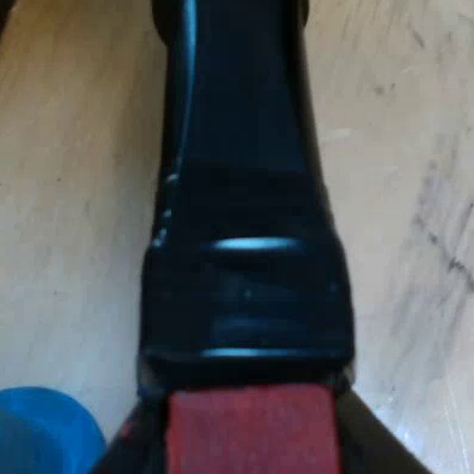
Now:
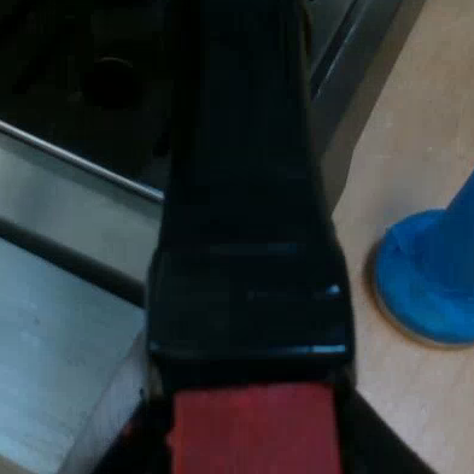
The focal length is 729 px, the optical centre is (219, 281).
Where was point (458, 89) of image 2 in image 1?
[47, 203]
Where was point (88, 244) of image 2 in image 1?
out of view
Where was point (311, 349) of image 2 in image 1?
moved
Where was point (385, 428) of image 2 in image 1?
on the gripper
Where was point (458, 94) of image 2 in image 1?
[47, 209]
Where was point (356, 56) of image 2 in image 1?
out of view
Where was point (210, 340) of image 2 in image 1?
moved
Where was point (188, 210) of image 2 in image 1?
moved
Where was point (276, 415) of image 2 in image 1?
moved
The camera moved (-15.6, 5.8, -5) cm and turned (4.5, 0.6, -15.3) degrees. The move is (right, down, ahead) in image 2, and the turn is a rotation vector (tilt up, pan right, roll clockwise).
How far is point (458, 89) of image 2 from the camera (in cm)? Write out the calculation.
Same point in image 1: (47, 203)
Lens distortion: small
Without the rotation = (47, 203) rotated by (-4.5, -0.6, 15.3) degrees = (59, 216)
Parallax in x = 59 - 458 = -399 px
Pixels from centre = 59 - 219 = -160 px
Depth = (focal length * move right - pixels from centre * move ahead) / parallax = (729 * (-15.6) - (-160) * (-5)) / (-399) = (-11372.4 - 800) / (-399) = -12172.4 / (-399) = 30.5 cm
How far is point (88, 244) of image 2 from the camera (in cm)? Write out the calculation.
Same point in image 1: out of view, so can't triangulate
Depth by eye ~ 20.4 cm
